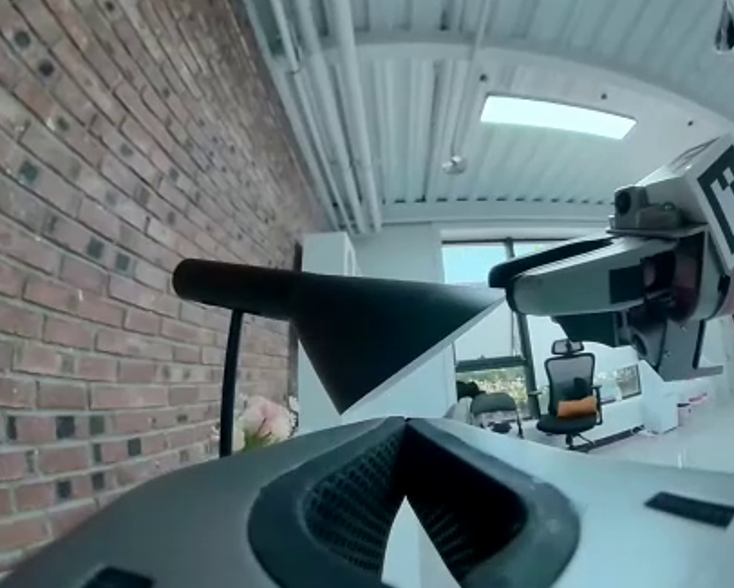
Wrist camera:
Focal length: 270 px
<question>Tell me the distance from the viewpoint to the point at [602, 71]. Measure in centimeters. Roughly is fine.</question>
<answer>103cm</answer>
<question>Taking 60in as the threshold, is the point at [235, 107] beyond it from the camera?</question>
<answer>no</answer>
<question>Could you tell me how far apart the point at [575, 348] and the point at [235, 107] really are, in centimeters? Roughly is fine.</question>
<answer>325cm</answer>
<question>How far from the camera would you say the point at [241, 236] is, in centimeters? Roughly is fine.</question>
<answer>107cm</answer>
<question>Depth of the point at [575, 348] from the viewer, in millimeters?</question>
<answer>2279mm</answer>
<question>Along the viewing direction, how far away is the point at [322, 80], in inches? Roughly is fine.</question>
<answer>48in</answer>
